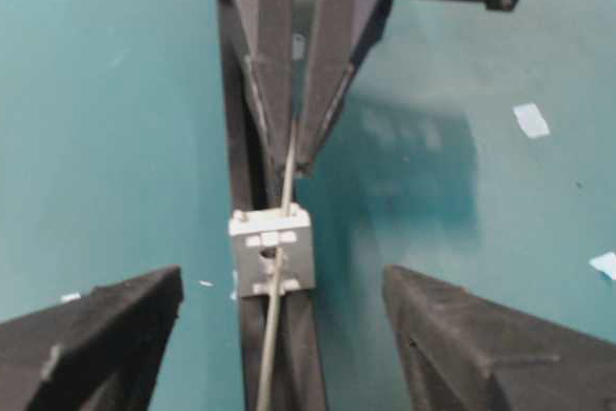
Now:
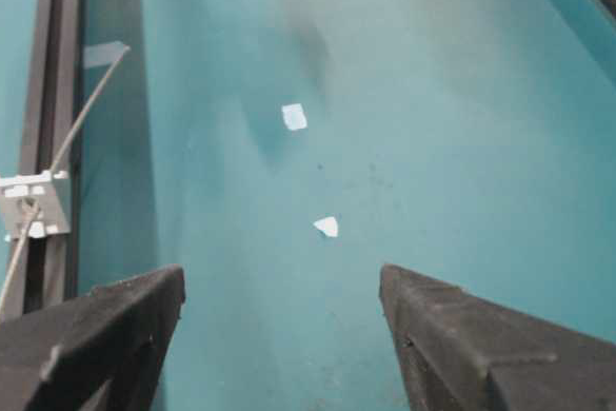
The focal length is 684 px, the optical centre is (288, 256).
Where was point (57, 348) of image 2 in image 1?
on the gripper
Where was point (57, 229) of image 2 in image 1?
[298, 284]
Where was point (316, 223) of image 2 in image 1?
[593, 262]
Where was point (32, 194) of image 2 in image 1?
[280, 242]
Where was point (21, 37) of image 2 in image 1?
[184, 35]
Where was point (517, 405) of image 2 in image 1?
on the gripper
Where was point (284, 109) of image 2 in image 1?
[517, 110]
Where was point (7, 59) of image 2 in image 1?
[172, 61]
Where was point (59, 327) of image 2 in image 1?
on the gripper
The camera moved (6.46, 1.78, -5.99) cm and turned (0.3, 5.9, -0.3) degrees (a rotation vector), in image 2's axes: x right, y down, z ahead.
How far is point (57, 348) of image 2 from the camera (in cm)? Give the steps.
In image 1: it moves with the camera, so can't triangulate
Depth by eye ≈ 8.7 cm
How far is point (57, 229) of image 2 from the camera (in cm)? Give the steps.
In image 1: (298, 284)
Lens distortion: small
Without the rotation = (298, 284) rotated by (-0.3, -5.9, 0.3) degrees = (227, 288)
Parallax in x = 227 - 57 = 170 px
Pixels from centre = 227 - 288 = -61 px
Depth = (focal length × move right - pixels from centre × move ahead) / parallax = (684 × 6.46 - (-61) × (-5.99)) / 170 = (4418.64 - 365.39) / 170 = 4053.25 / 170 = 23.8 cm
